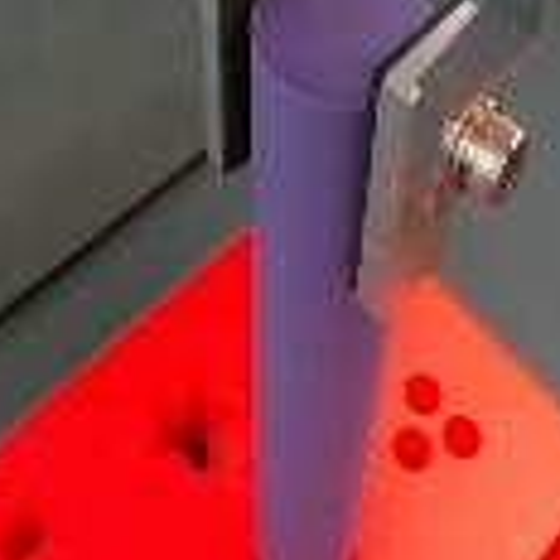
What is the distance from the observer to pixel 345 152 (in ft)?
0.42

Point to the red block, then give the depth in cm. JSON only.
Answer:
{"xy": [79, 557], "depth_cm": 26.3}

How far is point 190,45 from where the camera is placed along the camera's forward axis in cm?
42.2

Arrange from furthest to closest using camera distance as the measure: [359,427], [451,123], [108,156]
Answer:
[108,156], [359,427], [451,123]

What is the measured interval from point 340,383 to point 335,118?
56 millimetres

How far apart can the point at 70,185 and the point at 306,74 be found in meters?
0.28

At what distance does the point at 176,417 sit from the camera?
0.31m

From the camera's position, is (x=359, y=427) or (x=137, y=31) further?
(x=137, y=31)

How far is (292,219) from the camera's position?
0.14 metres

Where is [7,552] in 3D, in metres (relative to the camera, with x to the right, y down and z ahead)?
(-0.102, 0.076, 0.276)

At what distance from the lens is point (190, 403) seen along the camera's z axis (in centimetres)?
31.4

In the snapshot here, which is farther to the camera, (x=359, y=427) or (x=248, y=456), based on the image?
(x=248, y=456)

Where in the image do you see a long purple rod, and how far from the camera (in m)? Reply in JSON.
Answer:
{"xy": [311, 354], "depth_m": 0.161}

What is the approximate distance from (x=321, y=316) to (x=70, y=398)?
17.2 cm

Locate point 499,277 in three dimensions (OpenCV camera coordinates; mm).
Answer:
(115, 0, 399)

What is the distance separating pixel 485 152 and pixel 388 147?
0.58 inches

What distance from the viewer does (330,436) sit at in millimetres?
180

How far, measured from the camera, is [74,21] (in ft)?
1.27

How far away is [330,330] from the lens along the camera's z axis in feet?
0.51
